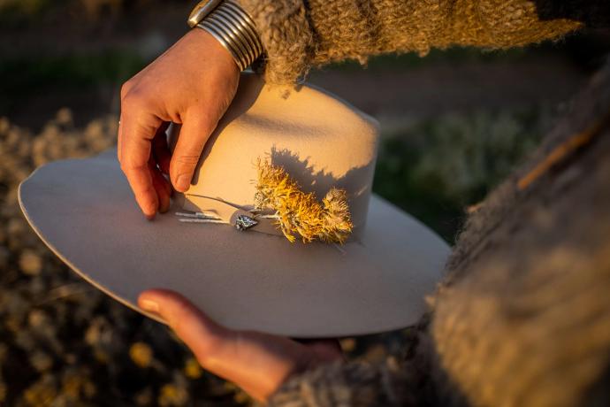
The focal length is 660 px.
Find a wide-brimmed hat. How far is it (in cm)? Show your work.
Location: (252, 223)
Opposite edges: (22, 209), (443, 241)
Apparent size = √((443 − 22)² + (241 − 209)²) = 422 px
Real size ≈ 36.0 cm
Depth = focal length × real size ÷ apparent size = 660 × 36.0 ÷ 422 = 56.3 cm
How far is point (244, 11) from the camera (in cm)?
54.6
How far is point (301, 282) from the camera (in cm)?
54.4
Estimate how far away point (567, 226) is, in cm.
37.2
